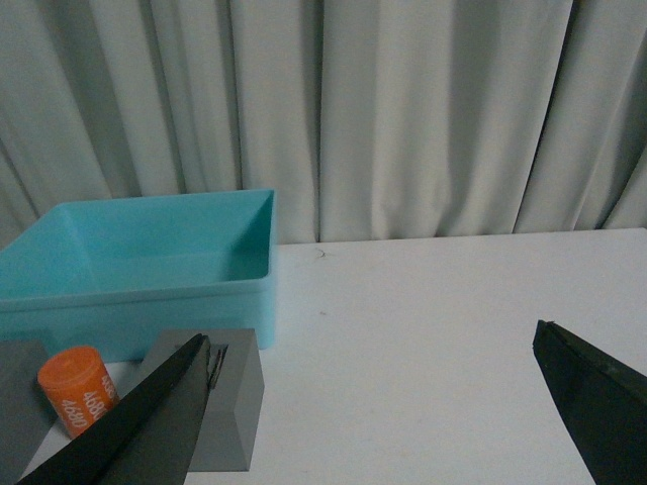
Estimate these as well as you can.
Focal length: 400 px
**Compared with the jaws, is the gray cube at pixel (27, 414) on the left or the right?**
Left

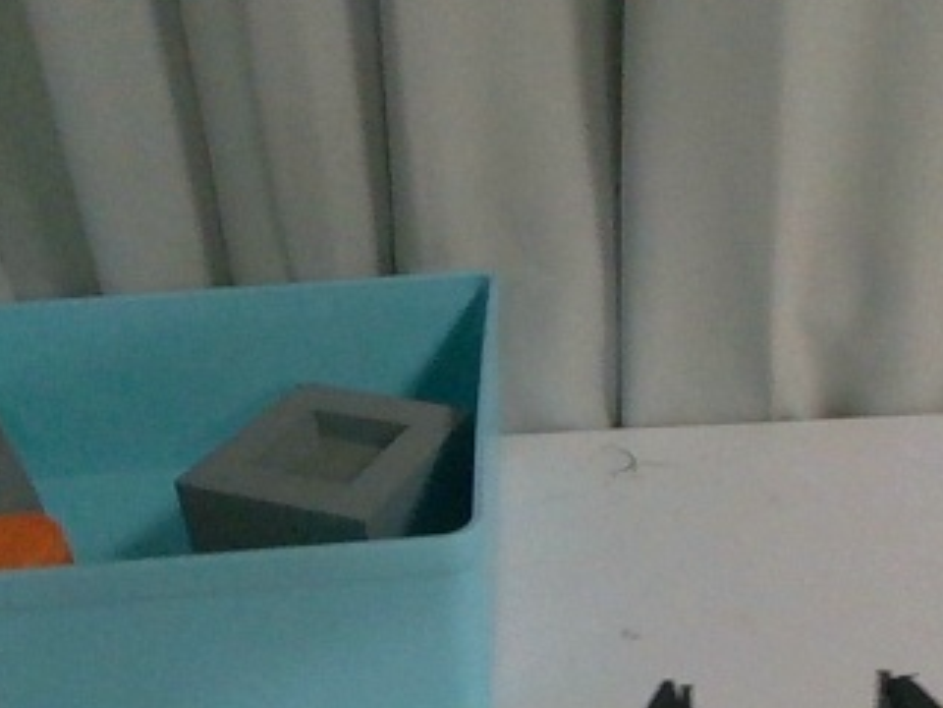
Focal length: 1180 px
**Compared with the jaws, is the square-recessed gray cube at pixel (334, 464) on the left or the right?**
Left

